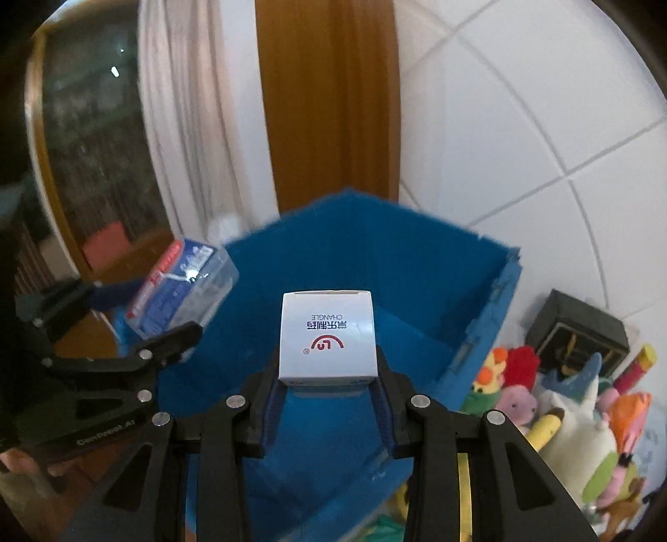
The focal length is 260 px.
The distance from the camera to pixel (154, 126) is 78.4 cm.
The camera is separated from pixel (164, 126) by 79.9 cm.
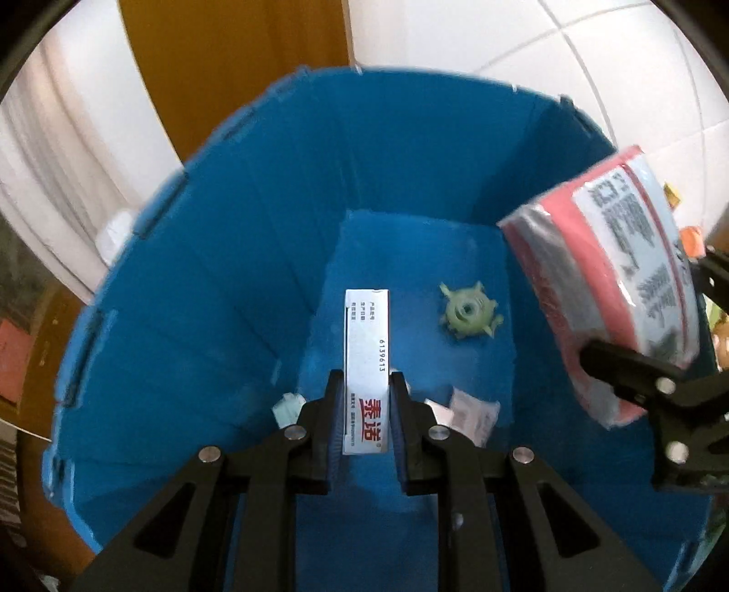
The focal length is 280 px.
The distance from the camera to pixel (552, 365) is 27.1 cm.
The camera is separated from pixel (501, 267) by 45.9 cm.
